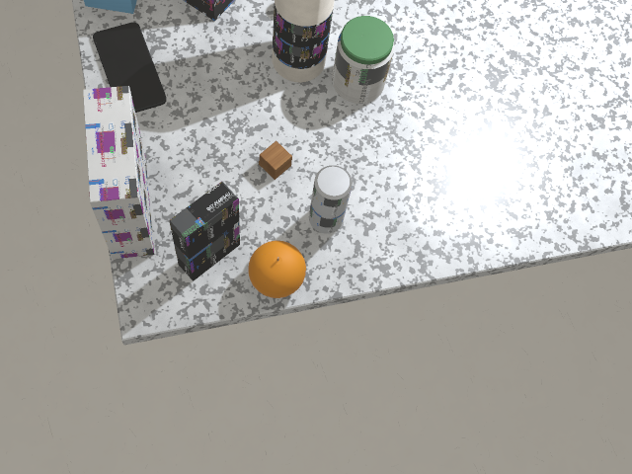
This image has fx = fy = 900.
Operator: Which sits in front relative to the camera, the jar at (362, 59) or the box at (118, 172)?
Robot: I'd say the box.
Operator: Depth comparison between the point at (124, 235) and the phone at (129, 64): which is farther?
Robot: The phone at (129, 64), it's more distant.
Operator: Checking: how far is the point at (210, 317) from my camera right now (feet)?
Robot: It's 4.3 feet away.
